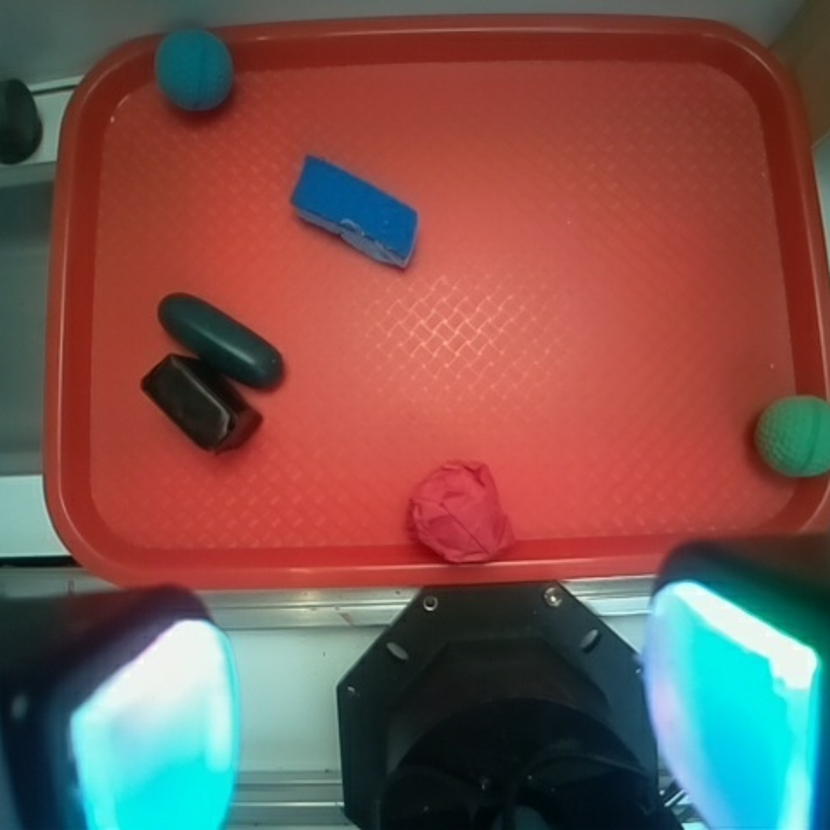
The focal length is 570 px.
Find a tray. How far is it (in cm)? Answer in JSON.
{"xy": [614, 260], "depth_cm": 30.8}
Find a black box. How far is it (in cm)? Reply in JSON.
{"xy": [201, 400], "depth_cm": 25.7}
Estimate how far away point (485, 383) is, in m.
0.30
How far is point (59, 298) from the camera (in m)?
0.28
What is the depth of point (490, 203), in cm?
30.9
